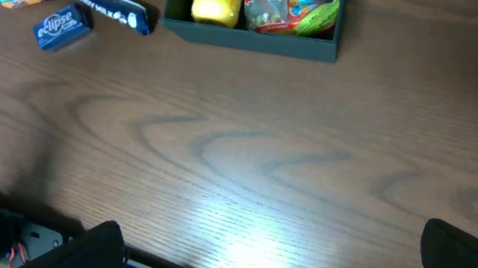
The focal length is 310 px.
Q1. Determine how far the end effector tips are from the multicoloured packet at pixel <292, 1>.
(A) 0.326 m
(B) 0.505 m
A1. (A)

